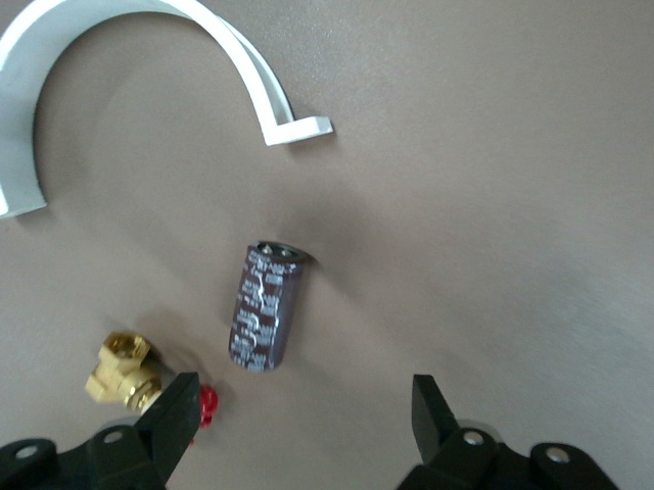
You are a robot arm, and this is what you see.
Question: Give the horizontal offset in the image from the fingertips to the white curved strip at (44, 30). Report lengths in inches. Roughly is fine.
Answer: 5 left

Question: To aim at the dark brown electrolytic capacitor at (273, 267), must I shift up or down in what my camera sees?
Answer: up

Question: quick check: the dark brown electrolytic capacitor at (273, 267) left or right of the tool tip
Answer: left

Question: Determine if the end effector, advanced 3.8 in along its pointing direction, would still be short of the white curved strip at (44, 30). True or false?
Answer: False.

